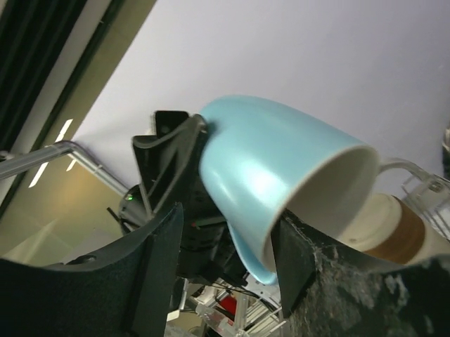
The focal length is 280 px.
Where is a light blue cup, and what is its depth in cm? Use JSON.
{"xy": [271, 159], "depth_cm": 12.3}
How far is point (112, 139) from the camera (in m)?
0.849
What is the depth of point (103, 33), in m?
2.221
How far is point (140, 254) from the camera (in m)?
0.081
